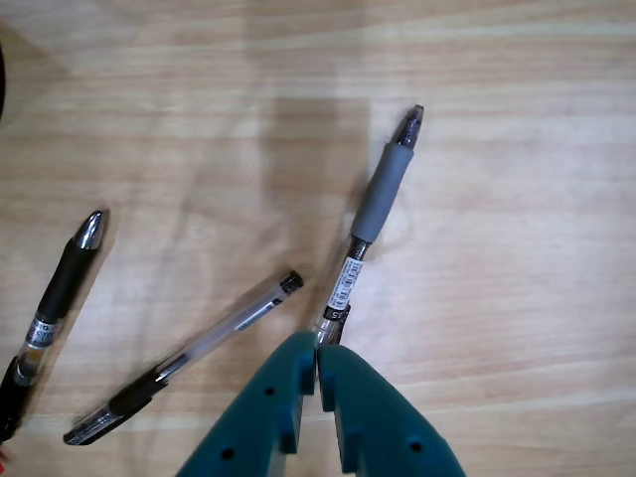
> how far away is the point at (176, 102) from the camera in this shot
It's about 14.0cm away.
> Does the point at (199, 84) sit beyond the 20cm mark from the camera?
no
> Report the depth value at the point at (238, 102).
Depth: 13.9cm.
> distance camera the point at (75, 437)
Its depth is about 15.8cm.
> How far does the camera sit from the point at (285, 237)?
Close to 14.6cm.
> Please report the distance between the lens and the point at (95, 103).
Around 14.1cm.
> Tell me how far into the scene the point at (156, 338) sits, measured from the camera.
I'd estimate 15.3cm.
> I'd like to know the distance between the point at (238, 102) and the point at (75, 437).
16.5cm
